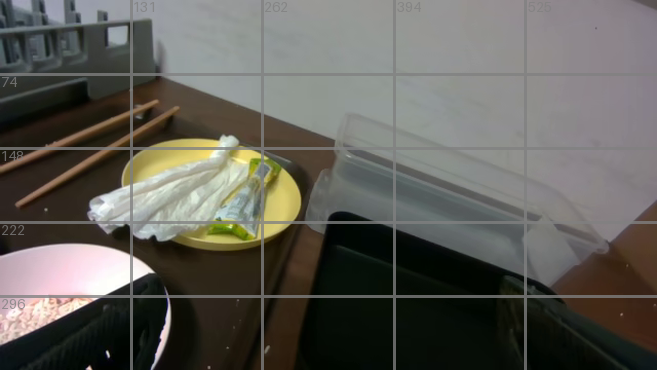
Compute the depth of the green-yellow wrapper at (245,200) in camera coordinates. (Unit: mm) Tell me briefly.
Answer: Close to 345 millimetres.
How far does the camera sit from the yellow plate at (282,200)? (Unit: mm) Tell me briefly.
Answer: Its depth is about 386 millimetres.
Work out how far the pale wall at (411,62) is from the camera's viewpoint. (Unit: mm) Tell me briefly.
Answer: 541 millimetres.
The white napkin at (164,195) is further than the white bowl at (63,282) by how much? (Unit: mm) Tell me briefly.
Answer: About 82 millimetres further away.
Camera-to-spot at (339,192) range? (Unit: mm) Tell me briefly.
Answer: The spot at (339,192) sits about 369 millimetres away.
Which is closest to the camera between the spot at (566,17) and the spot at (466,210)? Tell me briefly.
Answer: Closer: the spot at (466,210)
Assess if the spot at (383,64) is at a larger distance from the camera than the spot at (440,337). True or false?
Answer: true
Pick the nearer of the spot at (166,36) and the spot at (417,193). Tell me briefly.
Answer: The spot at (417,193) is closer to the camera.
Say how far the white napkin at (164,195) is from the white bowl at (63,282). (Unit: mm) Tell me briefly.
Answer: My estimate is 103 millimetres.
